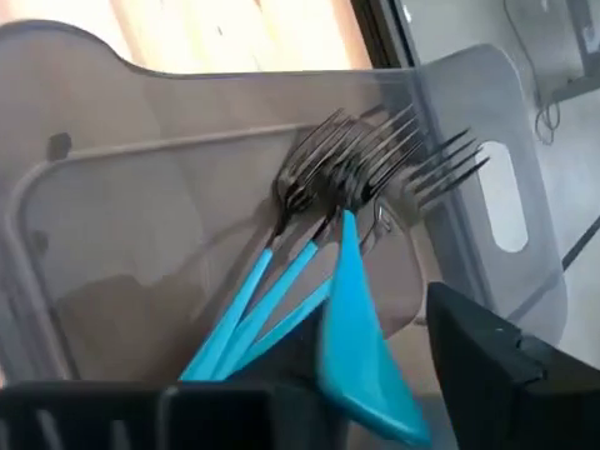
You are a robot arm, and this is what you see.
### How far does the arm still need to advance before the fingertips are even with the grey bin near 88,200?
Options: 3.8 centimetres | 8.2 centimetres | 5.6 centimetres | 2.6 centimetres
3.8 centimetres

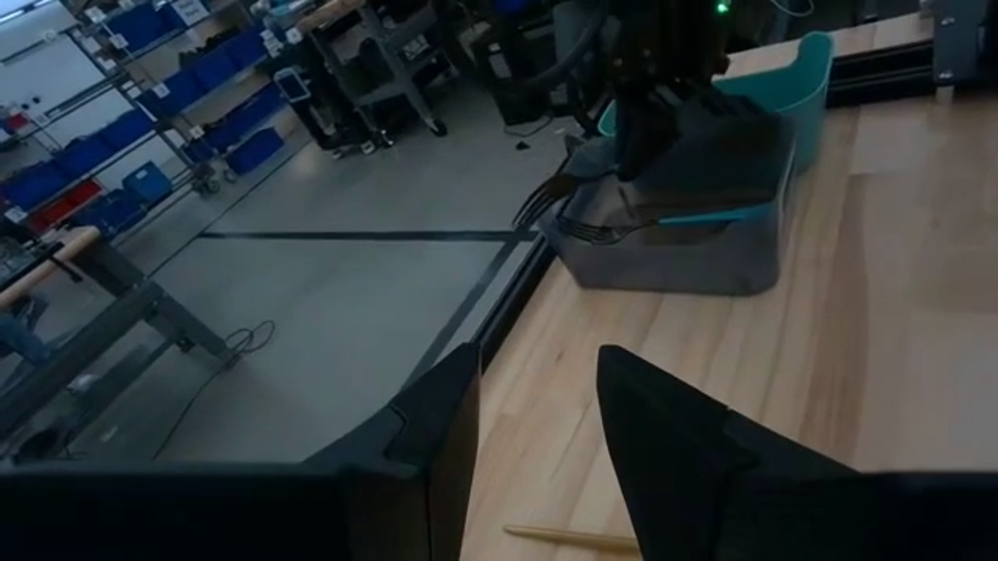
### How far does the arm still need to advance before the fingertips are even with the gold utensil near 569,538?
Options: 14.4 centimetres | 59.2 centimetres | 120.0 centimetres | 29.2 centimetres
14.4 centimetres

